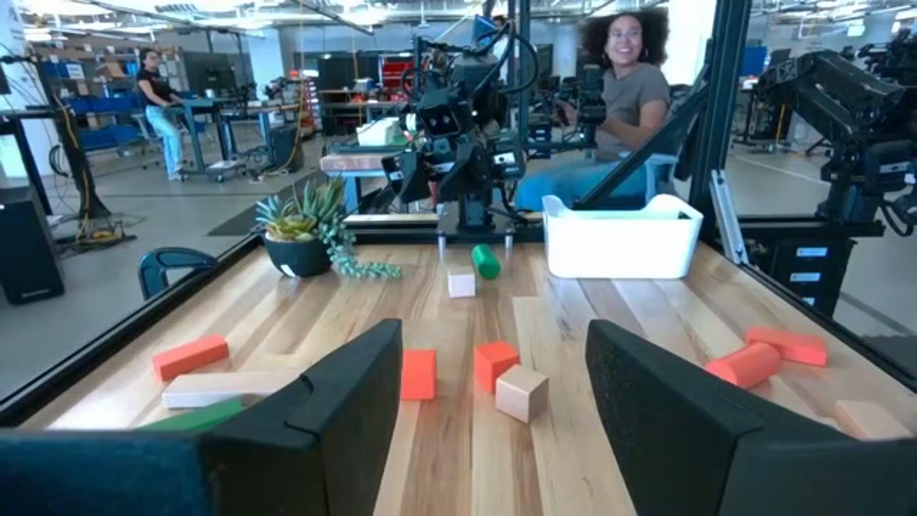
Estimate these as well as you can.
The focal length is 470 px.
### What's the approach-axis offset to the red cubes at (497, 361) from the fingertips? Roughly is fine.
~0.24 metres

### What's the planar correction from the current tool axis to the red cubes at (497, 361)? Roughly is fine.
right by 0.02 metres, down by 0.16 metres

